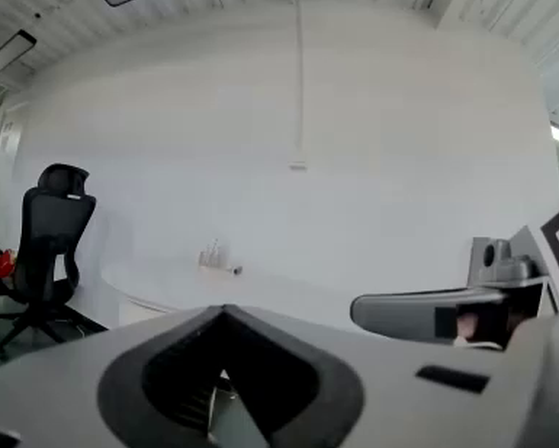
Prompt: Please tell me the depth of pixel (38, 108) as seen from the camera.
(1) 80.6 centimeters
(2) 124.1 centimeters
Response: (2)

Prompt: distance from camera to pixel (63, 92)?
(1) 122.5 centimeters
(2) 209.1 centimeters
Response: (1)

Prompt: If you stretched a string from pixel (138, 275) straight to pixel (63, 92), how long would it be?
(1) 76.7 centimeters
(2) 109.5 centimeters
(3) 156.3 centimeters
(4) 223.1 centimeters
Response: (4)

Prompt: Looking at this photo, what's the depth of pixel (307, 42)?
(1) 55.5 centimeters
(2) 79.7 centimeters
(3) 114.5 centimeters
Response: (3)

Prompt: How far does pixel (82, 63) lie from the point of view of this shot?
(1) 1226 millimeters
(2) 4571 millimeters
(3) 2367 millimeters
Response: (1)

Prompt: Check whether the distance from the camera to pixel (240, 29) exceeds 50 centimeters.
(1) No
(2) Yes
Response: (2)

